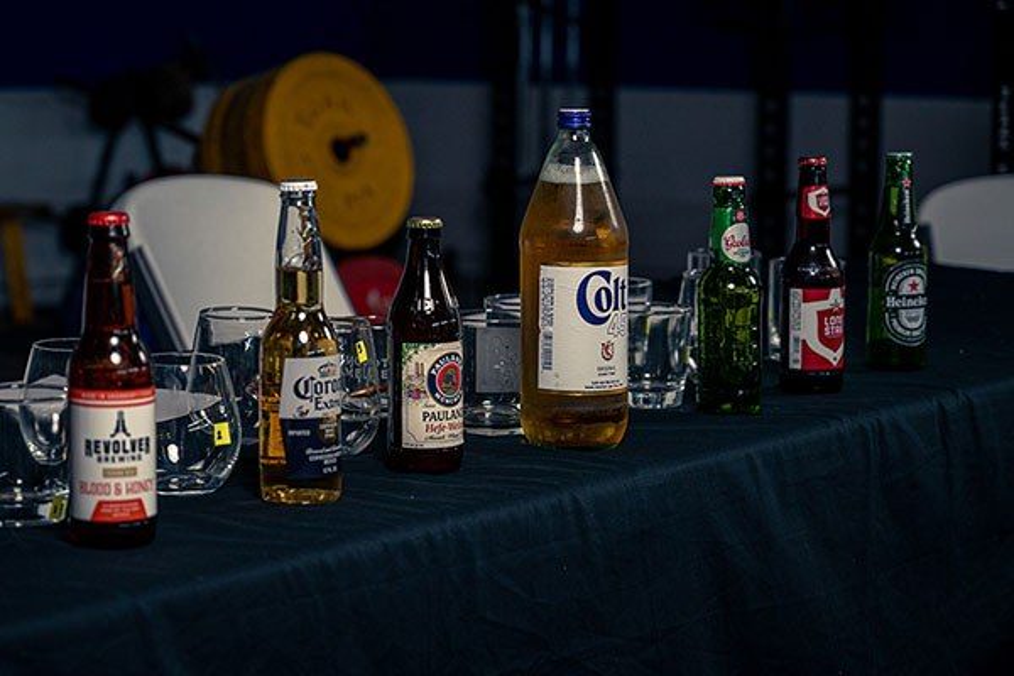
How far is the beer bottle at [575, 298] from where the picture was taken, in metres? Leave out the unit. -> 2.05
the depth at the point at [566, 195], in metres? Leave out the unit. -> 2.11
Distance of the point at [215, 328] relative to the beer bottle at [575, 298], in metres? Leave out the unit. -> 0.30
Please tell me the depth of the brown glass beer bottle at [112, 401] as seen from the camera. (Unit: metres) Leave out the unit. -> 1.76
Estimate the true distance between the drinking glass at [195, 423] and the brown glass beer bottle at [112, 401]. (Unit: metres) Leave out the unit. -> 0.18
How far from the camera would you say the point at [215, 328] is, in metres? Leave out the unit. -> 2.10
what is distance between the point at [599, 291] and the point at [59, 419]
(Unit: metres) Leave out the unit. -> 0.46
